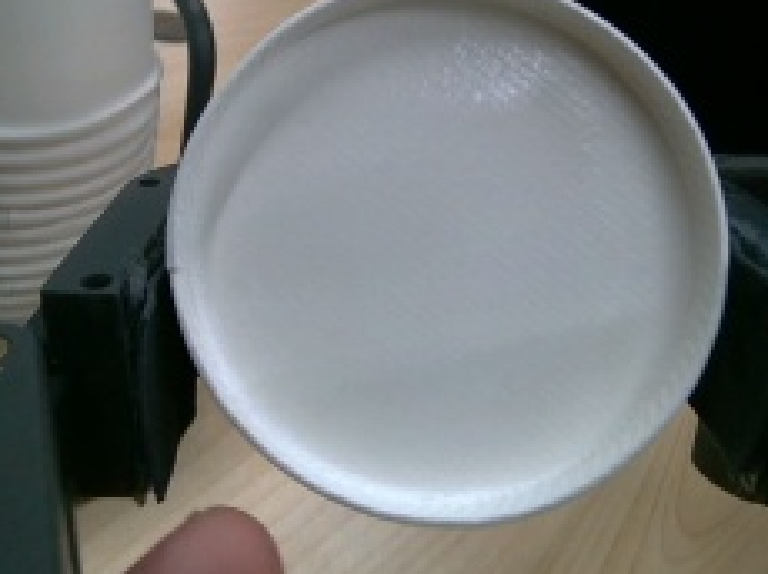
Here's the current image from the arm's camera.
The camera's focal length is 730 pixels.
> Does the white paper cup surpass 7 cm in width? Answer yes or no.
no
